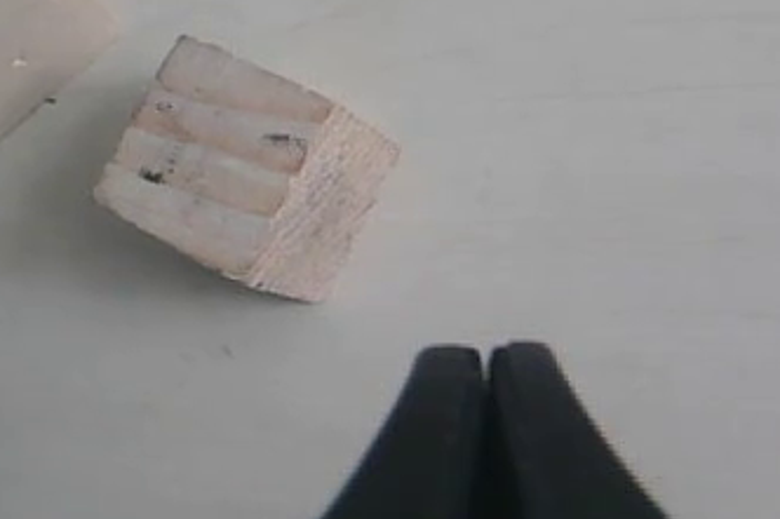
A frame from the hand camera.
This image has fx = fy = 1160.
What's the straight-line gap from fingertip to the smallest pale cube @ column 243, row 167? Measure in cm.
17.6
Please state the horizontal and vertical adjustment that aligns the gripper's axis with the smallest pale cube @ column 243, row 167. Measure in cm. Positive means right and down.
(-5.6, 3.9)
